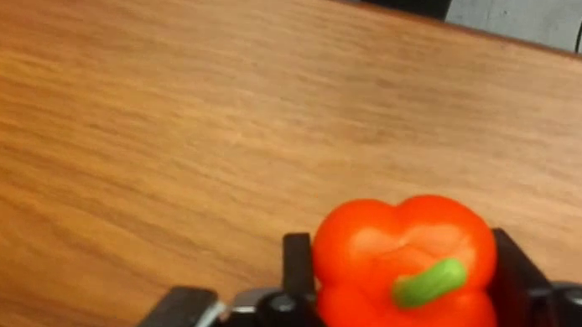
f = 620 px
**Question:** Camera-to-point at (209, 294) range (cm)? A rough figure will do. Number only.
**Answer:** 12

**Question:** Order the point at (17, 41) and the point at (478, 18) by distance to the camera: which is closest?
**Answer:** point at (17, 41)

**Question:** Let me know whether the point at (368, 81) is farther from the camera than 60 centimetres.
**Answer:** no

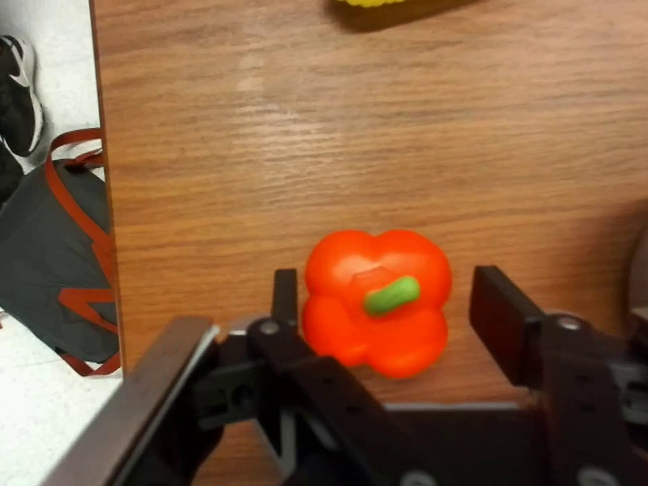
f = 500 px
**Question:** Camera-to-point at (451, 258) range (cm)? A rough figure will do. Number only.
**Answer:** 21

**Question:** Order the point at (503, 259) and the point at (4, 451) by distance to the camera: which is closest?
**Answer:** point at (503, 259)

**Question:** Let me know whether the point at (600, 96) is farther from the camera than 10 centimetres.
**Answer:** yes

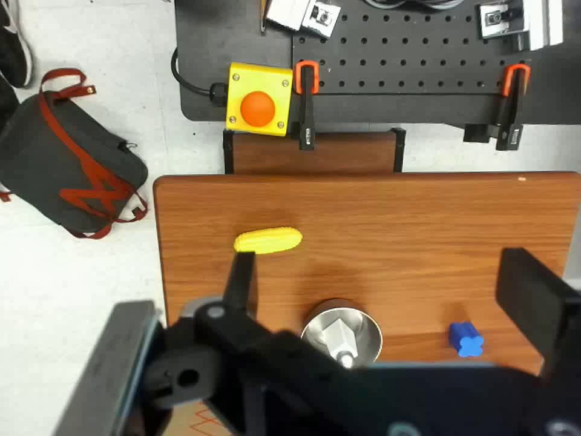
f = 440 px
**Question:** Camera-to-point at (402, 263) range (cm)? A rough figure will do. Number only.
**Answer:** 66

**Question:** Order the point at (10, 263) and the point at (63, 60) by distance to the camera: which is closest?
**Answer:** point at (63, 60)

**Question:** Let me know whether the point at (293, 74) is farther from the camera than 100 centimetres.
**Answer:** no

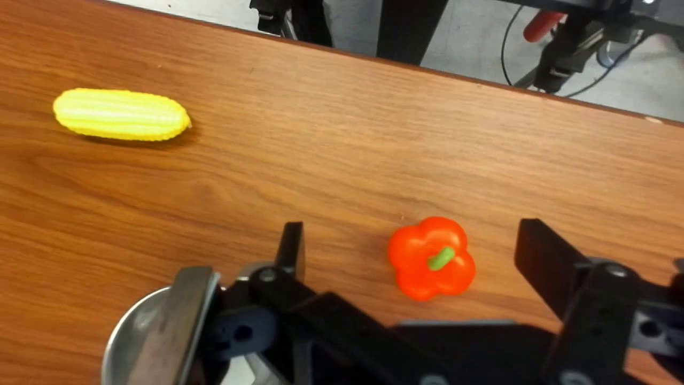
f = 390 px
**Question:** Camera-to-point at (218, 60) range (cm)? A rough figure will do. Number only.
**Answer:** 30

**Question:** Order the point at (447, 205) and the point at (527, 360) by distance to the camera: which is closest?
**Answer:** point at (527, 360)

**Question:** Let me know whether the point at (104, 230) is farther from the camera than 13 centimetres.
**Answer:** yes

